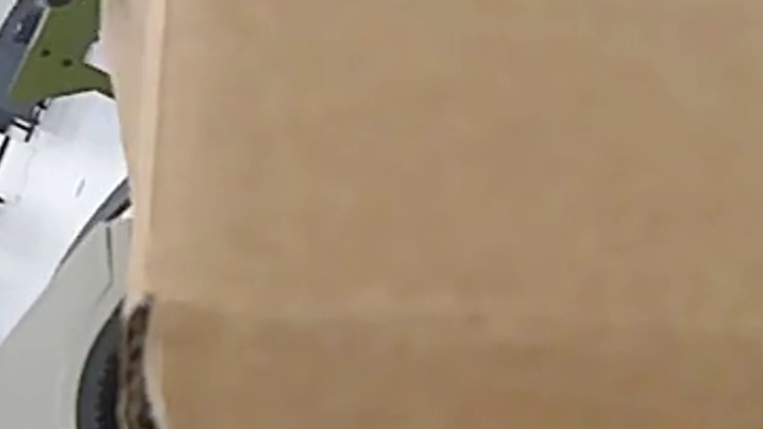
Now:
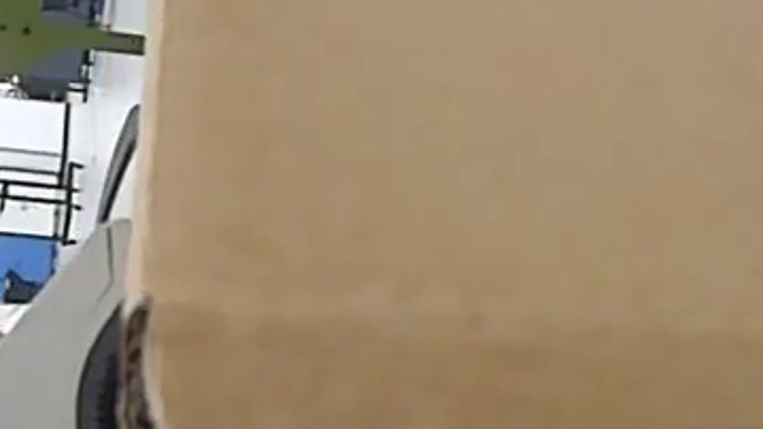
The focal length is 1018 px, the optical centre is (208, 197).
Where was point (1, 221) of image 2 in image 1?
out of view
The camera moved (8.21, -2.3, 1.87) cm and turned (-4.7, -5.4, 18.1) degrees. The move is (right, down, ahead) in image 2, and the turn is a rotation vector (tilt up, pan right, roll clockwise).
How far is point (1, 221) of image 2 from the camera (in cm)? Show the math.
Match in image 1: out of view, so can't triangulate
Estimated depth ≈ 502.9 cm
